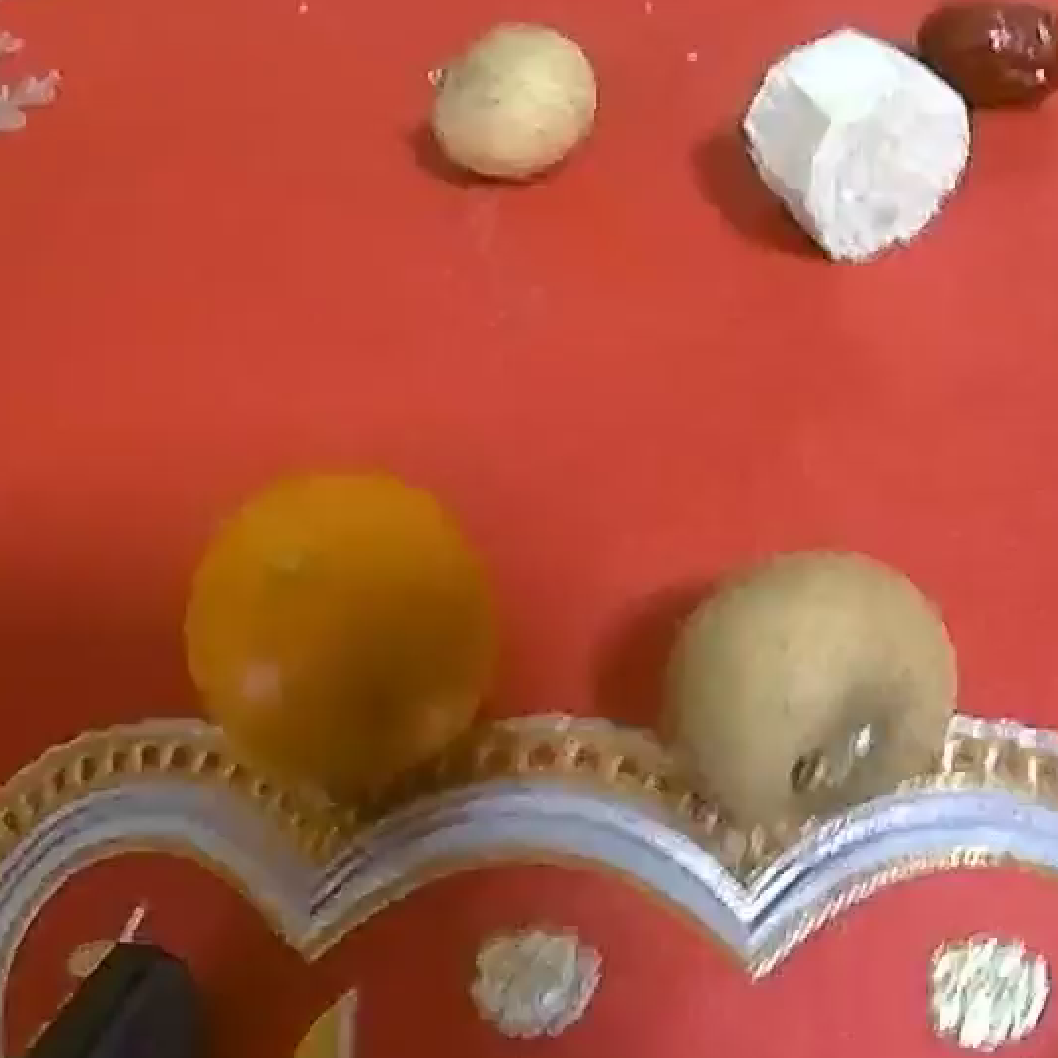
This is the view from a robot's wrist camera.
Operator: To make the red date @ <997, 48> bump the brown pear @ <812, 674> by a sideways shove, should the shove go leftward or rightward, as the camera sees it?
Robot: Leftward
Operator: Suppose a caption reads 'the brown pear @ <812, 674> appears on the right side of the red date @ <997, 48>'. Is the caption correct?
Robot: No
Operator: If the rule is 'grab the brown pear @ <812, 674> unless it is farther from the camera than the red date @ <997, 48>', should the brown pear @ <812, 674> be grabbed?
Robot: Yes
